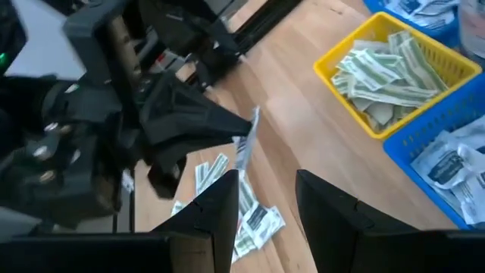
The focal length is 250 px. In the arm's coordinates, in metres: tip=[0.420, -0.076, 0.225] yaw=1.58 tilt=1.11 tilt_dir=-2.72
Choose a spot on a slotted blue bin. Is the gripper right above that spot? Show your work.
Slotted blue bin: pixel (460, 108)
Going straight down, the gripper lands at: (391, 250)
Offset right in the picture ≈ 0.107 m
Offset up in the picture ≈ 0.114 m
Picture right, in the arm's axes = (cos(yaw), sin(yaw)) = (cos(1.58), sin(1.58)) = (-0.009, 1.000)
Picture up, in the arm's axes = (-sin(yaw), cos(yaw)) = (-1.000, -0.009)
Move = offset right × picture right + offset up × picture up = 0.107 × (-0.009, 1.000) + 0.114 × (-1.000, -0.009) = (-0.115, 0.106) m
New position = tip + move = (0.420, -0.076) + (-0.115, 0.106) = (0.305, 0.030) m
Length of the move = √((-0.115)² + 0.106²) = 0.156 m
Lined up (within 0.02 m)? 0.156 ≥ 0.02, so no
